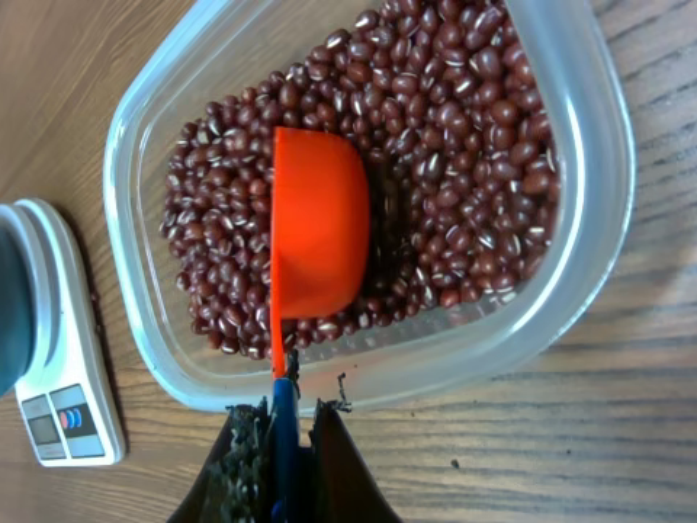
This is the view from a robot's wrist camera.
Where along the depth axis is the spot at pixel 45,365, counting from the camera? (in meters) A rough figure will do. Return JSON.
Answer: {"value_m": 0.34}
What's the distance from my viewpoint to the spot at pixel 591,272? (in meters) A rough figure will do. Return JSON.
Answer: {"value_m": 0.08}
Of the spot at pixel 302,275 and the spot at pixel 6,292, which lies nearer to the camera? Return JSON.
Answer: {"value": "spot at pixel 302,275"}
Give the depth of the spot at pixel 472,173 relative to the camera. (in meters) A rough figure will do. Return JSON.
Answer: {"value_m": 0.14}
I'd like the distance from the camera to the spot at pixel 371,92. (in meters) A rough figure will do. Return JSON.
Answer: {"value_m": 0.14}
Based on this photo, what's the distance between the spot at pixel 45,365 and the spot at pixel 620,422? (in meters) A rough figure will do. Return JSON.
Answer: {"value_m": 0.37}
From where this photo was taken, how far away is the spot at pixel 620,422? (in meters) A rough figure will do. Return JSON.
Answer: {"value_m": 0.15}
